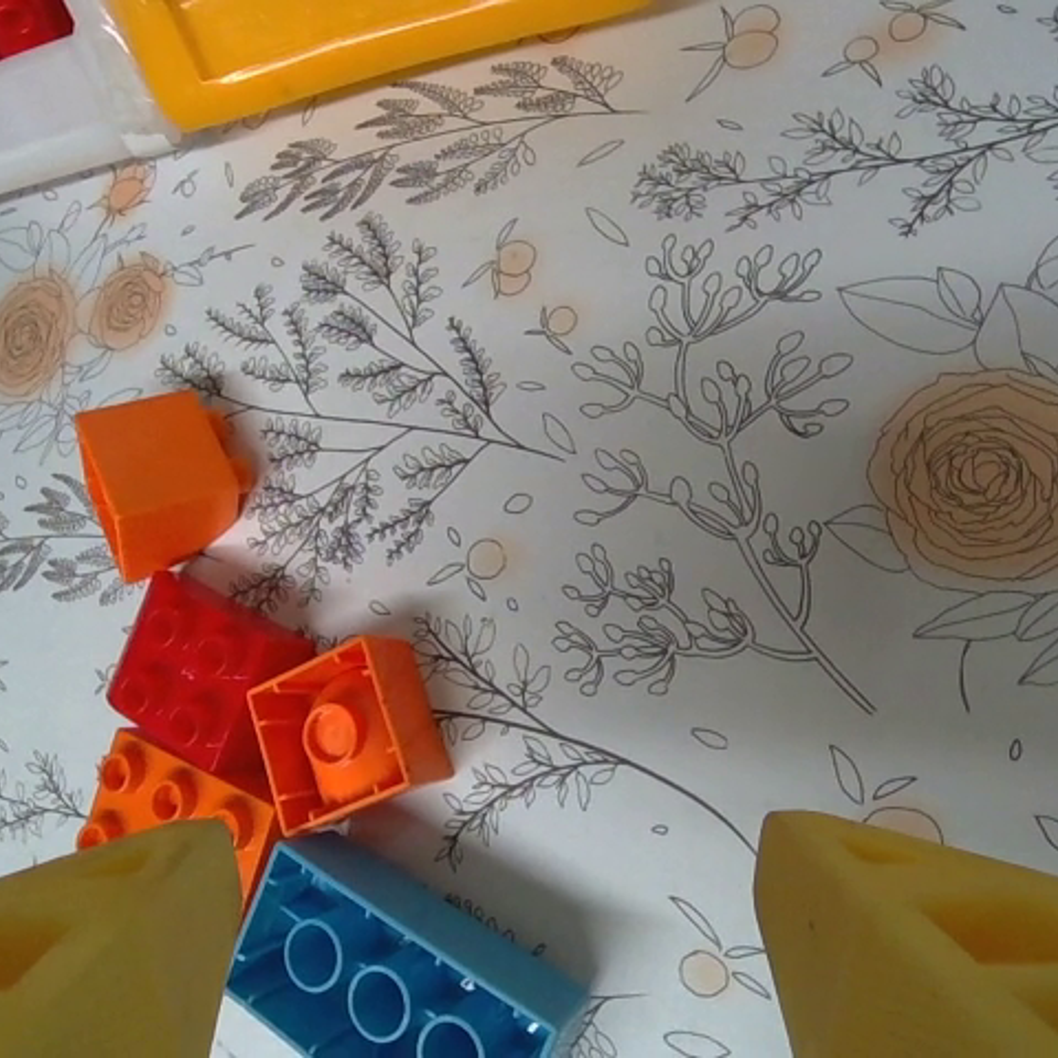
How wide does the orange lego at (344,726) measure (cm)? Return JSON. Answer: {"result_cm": 3.6}
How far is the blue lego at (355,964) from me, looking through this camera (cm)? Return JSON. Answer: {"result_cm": 16.1}
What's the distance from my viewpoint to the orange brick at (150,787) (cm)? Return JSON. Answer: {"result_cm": 18.7}
